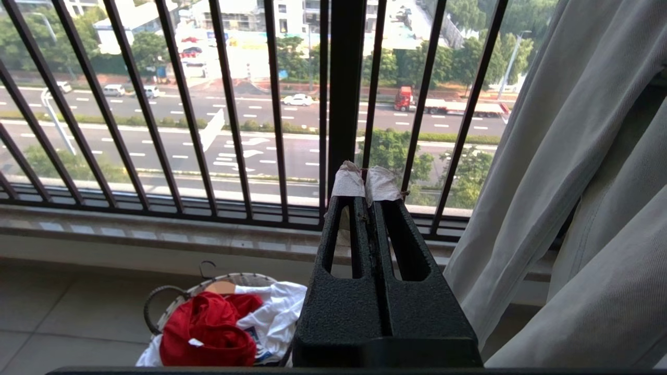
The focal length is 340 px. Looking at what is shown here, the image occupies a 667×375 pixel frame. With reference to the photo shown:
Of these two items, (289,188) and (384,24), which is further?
(289,188)

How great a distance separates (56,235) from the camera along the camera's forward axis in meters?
1.252

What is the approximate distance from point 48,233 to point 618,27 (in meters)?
1.661

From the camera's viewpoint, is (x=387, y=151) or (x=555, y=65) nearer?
(x=555, y=65)

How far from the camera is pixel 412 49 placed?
0.838 metres

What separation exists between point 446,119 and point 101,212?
1265 millimetres

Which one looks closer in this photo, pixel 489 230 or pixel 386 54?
pixel 489 230

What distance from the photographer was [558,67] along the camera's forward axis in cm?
43.9

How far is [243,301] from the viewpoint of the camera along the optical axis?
945mm

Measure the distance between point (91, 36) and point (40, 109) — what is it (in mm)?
358

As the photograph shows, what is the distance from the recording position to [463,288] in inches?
27.72

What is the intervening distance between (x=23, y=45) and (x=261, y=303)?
3.138 ft

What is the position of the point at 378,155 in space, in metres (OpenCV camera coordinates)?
(0.132, -0.103, 1.058)

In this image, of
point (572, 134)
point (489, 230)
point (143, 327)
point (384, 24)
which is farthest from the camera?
point (143, 327)

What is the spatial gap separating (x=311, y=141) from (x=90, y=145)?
0.747 meters

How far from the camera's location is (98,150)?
114.6cm

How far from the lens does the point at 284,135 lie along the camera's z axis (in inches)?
41.21

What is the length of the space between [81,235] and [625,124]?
60.61 inches

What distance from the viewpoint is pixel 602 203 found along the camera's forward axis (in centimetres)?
37.1

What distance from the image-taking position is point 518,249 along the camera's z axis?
48.8 cm

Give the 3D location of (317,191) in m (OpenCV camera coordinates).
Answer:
(-0.064, 0.011, 1.207)

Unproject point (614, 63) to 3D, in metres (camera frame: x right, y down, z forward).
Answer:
(0.284, -0.128, 0.346)

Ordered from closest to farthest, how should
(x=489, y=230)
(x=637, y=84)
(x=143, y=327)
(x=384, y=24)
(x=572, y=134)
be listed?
(x=637, y=84) → (x=572, y=134) → (x=489, y=230) → (x=384, y=24) → (x=143, y=327)
